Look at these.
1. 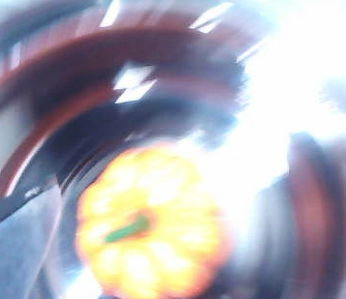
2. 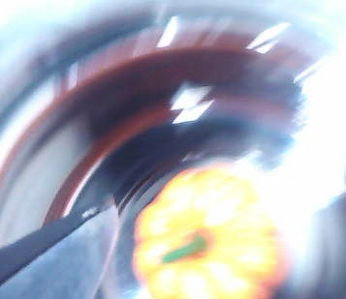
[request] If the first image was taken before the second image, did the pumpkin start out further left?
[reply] yes
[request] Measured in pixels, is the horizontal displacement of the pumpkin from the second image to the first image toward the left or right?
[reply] left
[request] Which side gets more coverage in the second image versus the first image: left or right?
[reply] left
